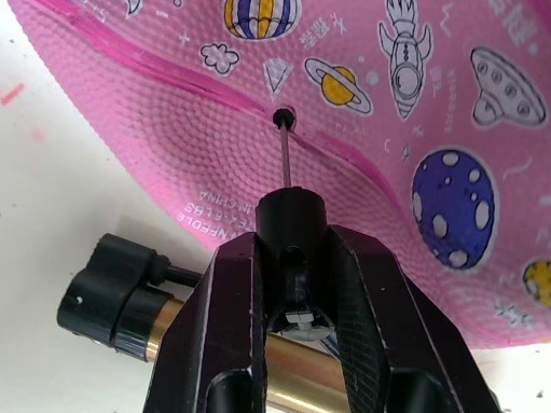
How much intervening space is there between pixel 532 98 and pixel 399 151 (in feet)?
0.117

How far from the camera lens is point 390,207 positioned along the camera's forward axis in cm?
11.2

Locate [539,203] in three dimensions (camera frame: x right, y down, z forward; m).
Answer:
(0.047, -0.001, 0.077)

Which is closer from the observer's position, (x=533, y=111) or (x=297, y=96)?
(x=533, y=111)

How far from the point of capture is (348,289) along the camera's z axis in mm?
82

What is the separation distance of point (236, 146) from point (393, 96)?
0.139 ft

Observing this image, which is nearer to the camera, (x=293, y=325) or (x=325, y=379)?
(x=293, y=325)

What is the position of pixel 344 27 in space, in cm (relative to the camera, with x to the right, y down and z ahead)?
(1.8, -4.6, 11.1)

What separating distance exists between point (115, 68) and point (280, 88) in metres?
0.043

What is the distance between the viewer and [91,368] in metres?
0.199

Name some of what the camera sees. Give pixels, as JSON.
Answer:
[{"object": "thin metal needle", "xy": [286, 153]}]

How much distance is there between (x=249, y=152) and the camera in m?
0.118

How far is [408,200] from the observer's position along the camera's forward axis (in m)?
0.107

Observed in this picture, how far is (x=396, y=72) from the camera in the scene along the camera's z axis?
0.106m

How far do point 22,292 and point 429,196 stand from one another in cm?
19.3

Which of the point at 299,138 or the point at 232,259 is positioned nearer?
the point at 232,259

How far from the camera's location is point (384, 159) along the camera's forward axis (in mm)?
113

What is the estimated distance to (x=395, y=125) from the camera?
109mm
